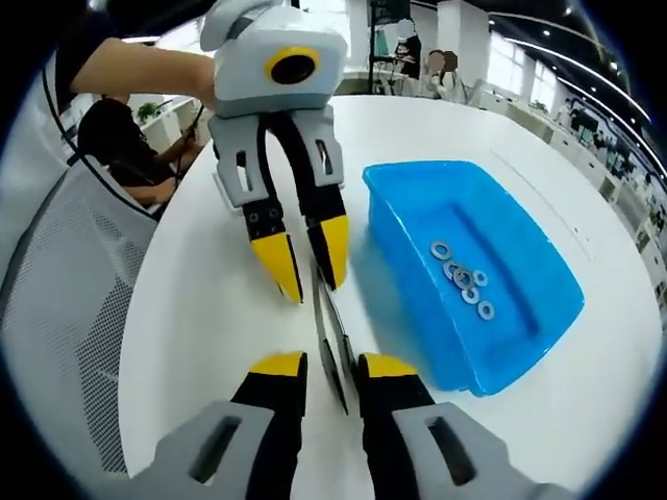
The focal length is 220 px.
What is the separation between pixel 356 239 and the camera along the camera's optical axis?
0.185m

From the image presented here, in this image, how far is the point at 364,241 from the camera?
0.601 feet

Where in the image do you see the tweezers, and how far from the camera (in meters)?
[325,333], 0.135 meters

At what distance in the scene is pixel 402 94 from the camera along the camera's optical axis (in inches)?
69.29

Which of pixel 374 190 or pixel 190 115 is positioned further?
pixel 190 115

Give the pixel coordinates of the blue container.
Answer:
[521, 345]

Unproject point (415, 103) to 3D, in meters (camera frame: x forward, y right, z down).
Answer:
(0.536, 0.247, -0.472)

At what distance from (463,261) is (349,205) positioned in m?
0.119

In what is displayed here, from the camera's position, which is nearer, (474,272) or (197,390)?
(197,390)

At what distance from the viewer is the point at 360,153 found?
0.944 ft

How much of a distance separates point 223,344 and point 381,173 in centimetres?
17.3

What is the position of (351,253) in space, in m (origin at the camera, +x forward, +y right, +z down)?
(0.176, 0.013, -0.001)

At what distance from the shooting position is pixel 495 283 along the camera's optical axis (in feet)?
0.480

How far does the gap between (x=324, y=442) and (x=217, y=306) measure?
0.399 ft

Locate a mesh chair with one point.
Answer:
[63, 314]

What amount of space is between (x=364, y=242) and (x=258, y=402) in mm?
146

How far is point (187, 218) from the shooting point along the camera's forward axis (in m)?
0.219

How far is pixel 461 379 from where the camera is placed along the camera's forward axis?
0.082 m

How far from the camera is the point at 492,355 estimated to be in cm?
11.1
